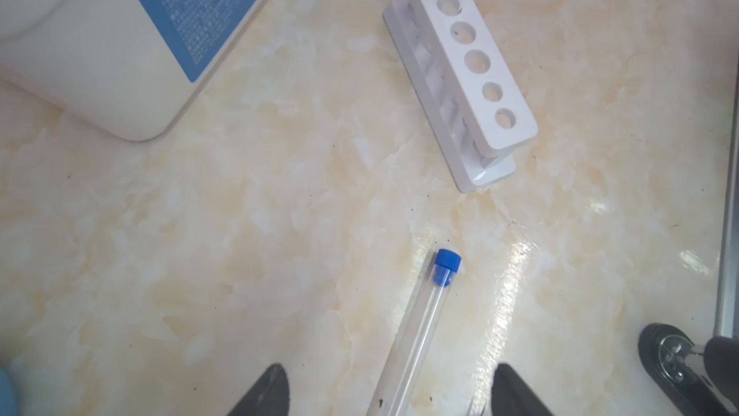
does the gripper need to shift left to line up with the white holed rack @ (x=471, y=76)
no
Looking at this frame, should the TCP go left to align with the blue-capped test tube @ (x=413, y=334)?
no
How much approach distance remains between the fingertips and the blue-capped test tube @ (x=413, y=334)? Measure in cm. No need to be exact.
8 centimeters
